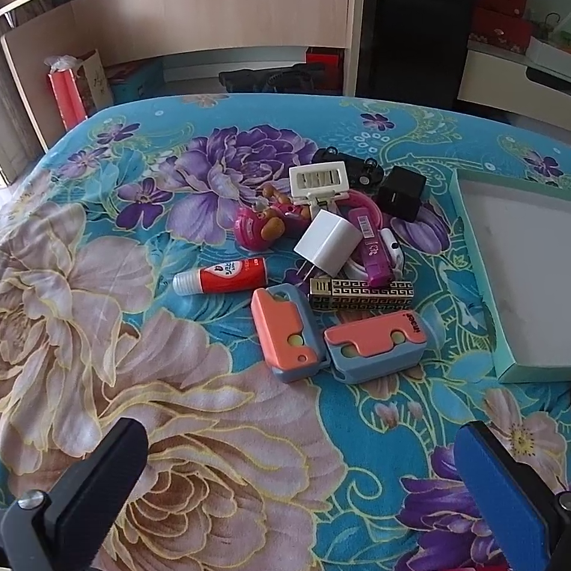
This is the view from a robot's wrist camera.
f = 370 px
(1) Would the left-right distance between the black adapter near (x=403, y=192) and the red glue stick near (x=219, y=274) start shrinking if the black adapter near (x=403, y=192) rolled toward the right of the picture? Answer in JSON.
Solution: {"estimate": "no"}
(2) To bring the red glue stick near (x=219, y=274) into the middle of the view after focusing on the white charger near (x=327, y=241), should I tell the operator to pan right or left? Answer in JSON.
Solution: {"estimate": "left"}
